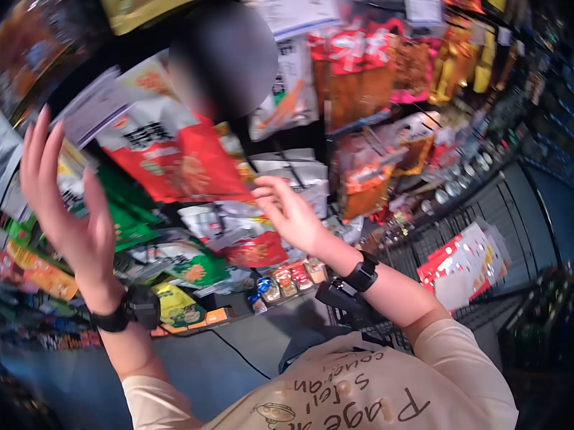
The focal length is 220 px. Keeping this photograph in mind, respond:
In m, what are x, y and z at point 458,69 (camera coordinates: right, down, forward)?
(0.435, -0.353, 0.329)

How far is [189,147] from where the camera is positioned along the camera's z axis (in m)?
0.230

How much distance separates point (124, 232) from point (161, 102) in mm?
250

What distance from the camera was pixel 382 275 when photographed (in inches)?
10.74

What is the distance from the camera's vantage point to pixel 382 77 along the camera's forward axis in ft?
1.072

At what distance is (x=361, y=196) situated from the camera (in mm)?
567

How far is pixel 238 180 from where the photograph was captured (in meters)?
0.304

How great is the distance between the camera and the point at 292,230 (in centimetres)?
28.4

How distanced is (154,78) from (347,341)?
55.4 cm

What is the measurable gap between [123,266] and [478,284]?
3.779ft

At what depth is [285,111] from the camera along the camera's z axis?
14.34 inches

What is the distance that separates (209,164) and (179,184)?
8.9cm

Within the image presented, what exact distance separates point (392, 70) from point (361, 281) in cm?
38.3

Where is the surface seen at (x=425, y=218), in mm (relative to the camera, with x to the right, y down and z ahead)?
(820, 33, 1120)

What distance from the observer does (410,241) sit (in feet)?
3.691

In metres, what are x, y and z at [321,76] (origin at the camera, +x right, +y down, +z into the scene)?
(0.066, -0.260, 0.351)

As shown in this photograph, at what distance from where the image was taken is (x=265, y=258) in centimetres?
59.4
